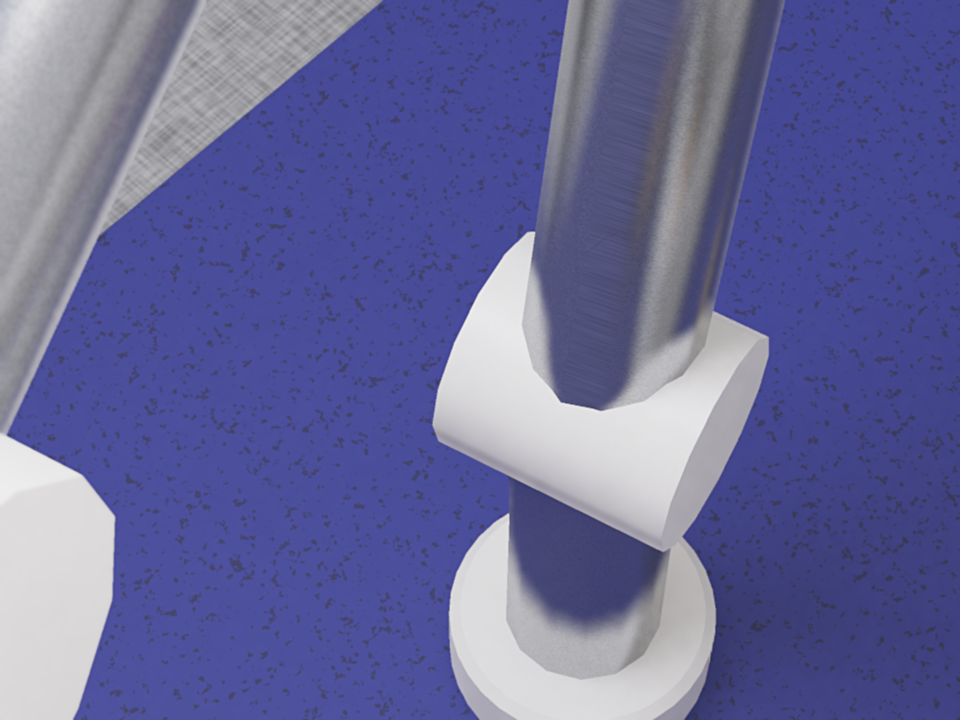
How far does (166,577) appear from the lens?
106.1cm

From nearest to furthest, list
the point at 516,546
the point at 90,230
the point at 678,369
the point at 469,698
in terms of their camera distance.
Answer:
the point at 90,230
the point at 678,369
the point at 516,546
the point at 469,698

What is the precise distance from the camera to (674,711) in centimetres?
100.9

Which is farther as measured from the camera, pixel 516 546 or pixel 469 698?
pixel 469 698

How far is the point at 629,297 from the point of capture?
31.37 inches

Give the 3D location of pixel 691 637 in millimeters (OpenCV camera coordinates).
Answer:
(77, 102, 1011)

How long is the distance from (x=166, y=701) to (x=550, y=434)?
0.256m

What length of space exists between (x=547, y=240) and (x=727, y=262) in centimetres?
34.2

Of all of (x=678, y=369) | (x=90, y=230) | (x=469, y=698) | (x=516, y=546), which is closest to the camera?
(x=90, y=230)

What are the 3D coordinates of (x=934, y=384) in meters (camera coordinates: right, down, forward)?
(0.182, 0.010, 1.106)

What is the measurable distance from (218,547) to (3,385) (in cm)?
74.8

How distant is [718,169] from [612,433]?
0.111 meters

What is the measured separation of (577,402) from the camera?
0.840 meters

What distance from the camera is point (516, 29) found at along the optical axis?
1.195 metres

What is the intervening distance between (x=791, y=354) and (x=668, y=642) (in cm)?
15.8

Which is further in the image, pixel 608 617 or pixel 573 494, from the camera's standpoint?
pixel 608 617

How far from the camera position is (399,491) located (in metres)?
1.081

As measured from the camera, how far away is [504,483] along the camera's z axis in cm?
108.3

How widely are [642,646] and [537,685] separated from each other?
4.1 cm

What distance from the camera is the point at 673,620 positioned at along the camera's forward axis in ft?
3.328

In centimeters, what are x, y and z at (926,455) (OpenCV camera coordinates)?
(17.6, 3.8, 109.0)

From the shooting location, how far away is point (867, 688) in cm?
103.9
